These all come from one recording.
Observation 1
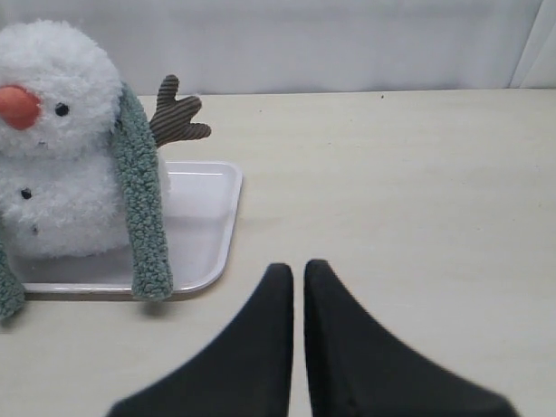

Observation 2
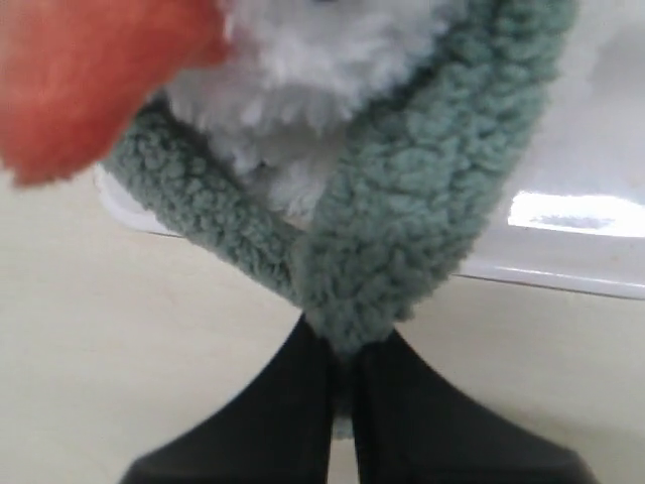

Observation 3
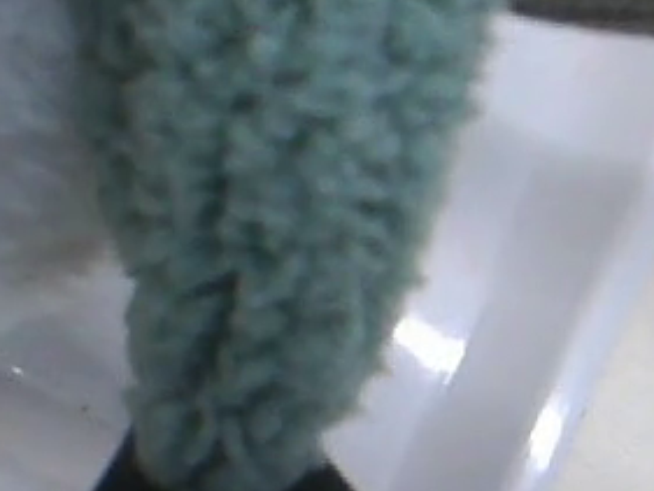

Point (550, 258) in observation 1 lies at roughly 39 cm from the camera.
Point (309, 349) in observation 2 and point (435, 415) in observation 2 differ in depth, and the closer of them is point (435, 415) in observation 2.
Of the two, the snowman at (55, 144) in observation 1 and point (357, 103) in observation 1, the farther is point (357, 103) in observation 1.
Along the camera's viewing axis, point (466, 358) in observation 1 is 31 cm out.
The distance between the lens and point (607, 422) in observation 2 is 17 cm.
